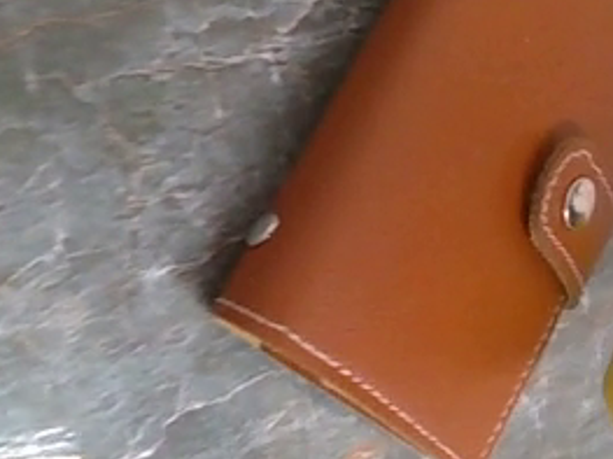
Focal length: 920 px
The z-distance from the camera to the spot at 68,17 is 0.12 m.
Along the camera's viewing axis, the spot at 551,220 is 0.17 m out.
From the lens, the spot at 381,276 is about 0.15 m away.
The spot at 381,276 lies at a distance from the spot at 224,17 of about 0.05 m.
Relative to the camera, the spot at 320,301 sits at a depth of 0.14 m.
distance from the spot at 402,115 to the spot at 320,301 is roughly 0.03 m
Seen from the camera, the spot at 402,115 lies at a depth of 0.15 m.
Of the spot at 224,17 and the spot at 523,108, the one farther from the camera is the spot at 523,108.
